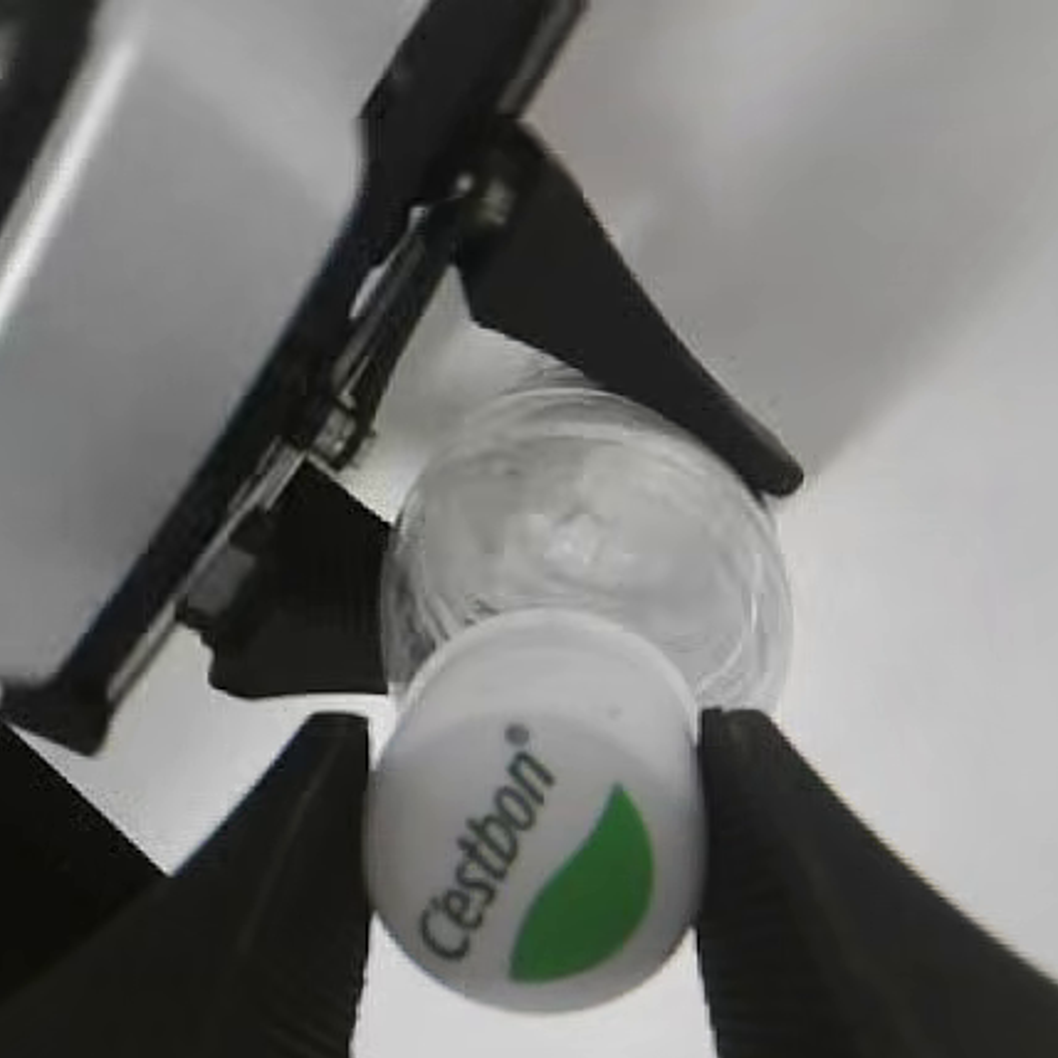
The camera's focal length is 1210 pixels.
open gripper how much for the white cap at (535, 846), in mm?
Roughly 30 millimetres.
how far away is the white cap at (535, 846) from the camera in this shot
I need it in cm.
Roughly 10.3 centimetres.
